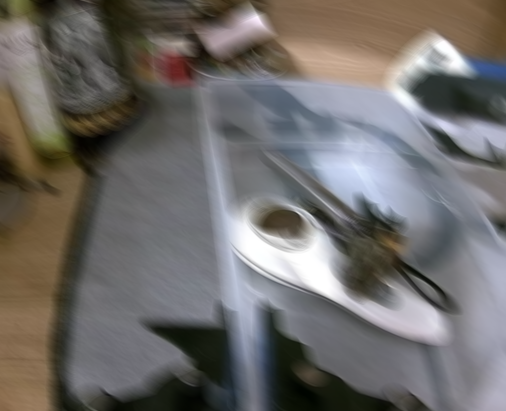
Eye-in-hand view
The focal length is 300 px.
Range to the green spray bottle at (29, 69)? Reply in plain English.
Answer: The camera is separated from the green spray bottle at (29, 69) by 19.0 centimetres.
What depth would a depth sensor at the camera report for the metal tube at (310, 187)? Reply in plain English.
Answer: The camera sees the metal tube at (310, 187) at a depth of 21.4 centimetres.
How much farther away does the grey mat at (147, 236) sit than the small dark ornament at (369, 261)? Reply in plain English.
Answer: Depth-wise, the grey mat at (147, 236) exceeds the small dark ornament at (369, 261) by 4.4 centimetres.
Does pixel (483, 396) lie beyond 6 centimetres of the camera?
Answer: yes
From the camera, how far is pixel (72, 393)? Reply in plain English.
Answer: The scene depth at pixel (72, 393) is 12.7 centimetres.
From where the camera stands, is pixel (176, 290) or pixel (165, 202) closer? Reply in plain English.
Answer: Between pixel (176, 290) and pixel (165, 202), the lens is nearest to pixel (176, 290).
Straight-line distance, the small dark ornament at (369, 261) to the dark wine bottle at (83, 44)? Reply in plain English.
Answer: Going straight from the small dark ornament at (369, 261) to the dark wine bottle at (83, 44) covers 23.9 centimetres.
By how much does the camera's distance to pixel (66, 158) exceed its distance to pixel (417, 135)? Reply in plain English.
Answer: Along the optical axis, pixel (66, 158) is offset behind pixel (417, 135) by 5.8 centimetres.
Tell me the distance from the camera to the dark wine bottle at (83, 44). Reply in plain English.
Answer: The photo places the dark wine bottle at (83, 44) at a depth of 17.2 centimetres.
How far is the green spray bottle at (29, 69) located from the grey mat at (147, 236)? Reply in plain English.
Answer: The distance of the green spray bottle at (29, 69) from the grey mat at (147, 236) is about 18.8 centimetres.
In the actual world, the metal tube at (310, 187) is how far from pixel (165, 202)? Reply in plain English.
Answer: The metal tube at (310, 187) and pixel (165, 202) sit about 10.8 centimetres from each other.
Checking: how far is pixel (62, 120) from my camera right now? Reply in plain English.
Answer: The camera's distance to pixel (62, 120) comes out to 23.5 centimetres.
